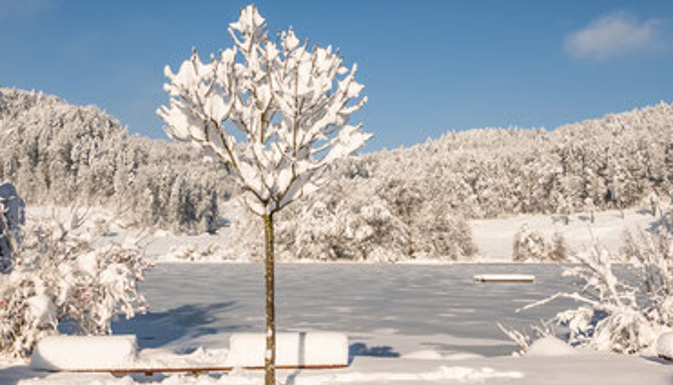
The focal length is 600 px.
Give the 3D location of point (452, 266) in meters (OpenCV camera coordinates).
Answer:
(10.11, 6.46, 53.63)

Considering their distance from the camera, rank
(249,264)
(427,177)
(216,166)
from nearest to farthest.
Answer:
(216,166), (249,264), (427,177)

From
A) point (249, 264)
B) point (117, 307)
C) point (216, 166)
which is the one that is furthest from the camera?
point (249, 264)

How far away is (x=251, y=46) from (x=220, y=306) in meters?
17.9

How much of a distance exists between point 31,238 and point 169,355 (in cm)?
366

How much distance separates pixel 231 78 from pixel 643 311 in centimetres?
1109

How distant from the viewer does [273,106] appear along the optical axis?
278 inches

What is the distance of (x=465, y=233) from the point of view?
62596mm

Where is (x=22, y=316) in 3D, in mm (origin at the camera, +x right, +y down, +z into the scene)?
(-5806, 2291, 10862)

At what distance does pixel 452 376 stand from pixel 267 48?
5.32m

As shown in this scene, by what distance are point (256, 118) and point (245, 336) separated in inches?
171

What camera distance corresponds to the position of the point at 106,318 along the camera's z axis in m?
11.3

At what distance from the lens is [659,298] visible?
13059mm

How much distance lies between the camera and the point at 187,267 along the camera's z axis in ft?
164

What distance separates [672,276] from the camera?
41.9ft

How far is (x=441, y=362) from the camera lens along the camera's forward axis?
10.3 metres

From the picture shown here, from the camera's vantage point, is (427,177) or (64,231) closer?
(64,231)

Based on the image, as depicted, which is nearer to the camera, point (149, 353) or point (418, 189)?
point (149, 353)

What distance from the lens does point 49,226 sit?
11502 mm

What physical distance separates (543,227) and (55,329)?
7399 cm

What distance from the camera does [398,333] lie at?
56.5ft

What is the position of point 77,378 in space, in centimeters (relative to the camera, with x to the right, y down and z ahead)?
(-350, 250, 795)

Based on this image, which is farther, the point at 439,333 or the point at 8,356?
the point at 439,333
